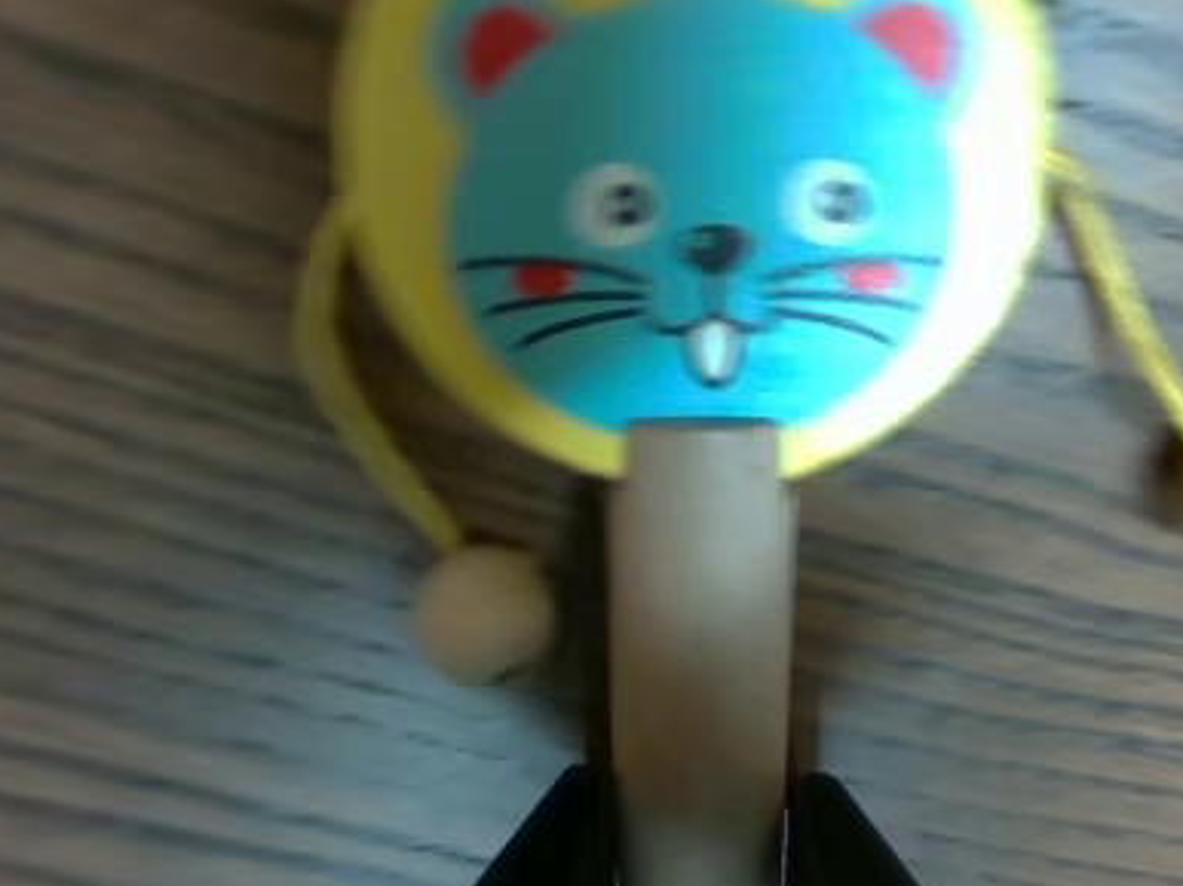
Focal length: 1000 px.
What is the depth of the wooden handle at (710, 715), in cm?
8.1
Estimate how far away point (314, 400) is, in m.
0.086
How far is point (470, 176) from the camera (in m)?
0.070
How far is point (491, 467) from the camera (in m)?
0.089
